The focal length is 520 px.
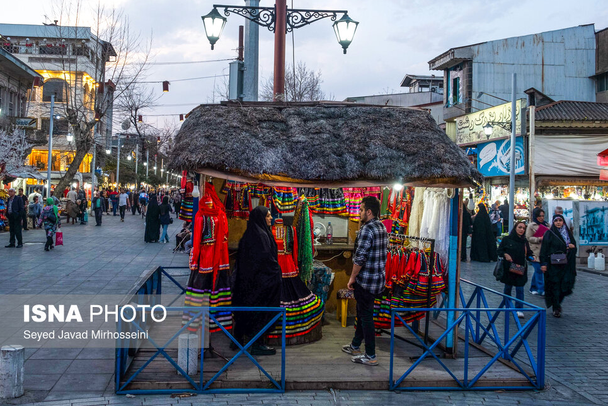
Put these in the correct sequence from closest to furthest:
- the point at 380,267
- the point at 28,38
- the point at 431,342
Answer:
1. the point at 380,267
2. the point at 431,342
3. the point at 28,38

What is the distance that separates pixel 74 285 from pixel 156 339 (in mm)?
4637

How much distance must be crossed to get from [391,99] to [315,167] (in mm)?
35578

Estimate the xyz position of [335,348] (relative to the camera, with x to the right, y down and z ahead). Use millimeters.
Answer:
(410, 1896, 6817)

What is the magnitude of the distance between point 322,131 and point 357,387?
3.23 m

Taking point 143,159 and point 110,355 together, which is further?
point 143,159

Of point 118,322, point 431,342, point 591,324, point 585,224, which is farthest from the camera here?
point 585,224

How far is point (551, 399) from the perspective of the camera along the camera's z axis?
18.0ft

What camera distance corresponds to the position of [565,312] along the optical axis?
987cm

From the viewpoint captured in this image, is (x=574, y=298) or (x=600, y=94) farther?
(x=600, y=94)

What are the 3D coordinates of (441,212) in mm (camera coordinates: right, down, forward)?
(1935, 137, 7375)

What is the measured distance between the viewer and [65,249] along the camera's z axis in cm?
1662

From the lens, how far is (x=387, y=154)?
662cm

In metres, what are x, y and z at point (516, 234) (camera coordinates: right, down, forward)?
(3.69, 0.55, 9.07)

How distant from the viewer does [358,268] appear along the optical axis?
6.05 metres

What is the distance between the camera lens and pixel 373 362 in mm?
6129

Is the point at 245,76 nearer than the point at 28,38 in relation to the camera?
Yes

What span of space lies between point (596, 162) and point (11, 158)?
27164 mm

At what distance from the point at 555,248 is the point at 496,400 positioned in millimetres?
4904

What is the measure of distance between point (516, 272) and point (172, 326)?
5714 millimetres

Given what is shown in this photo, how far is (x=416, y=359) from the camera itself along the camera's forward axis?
655 centimetres

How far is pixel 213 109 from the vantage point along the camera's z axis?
715 cm

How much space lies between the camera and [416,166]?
645cm
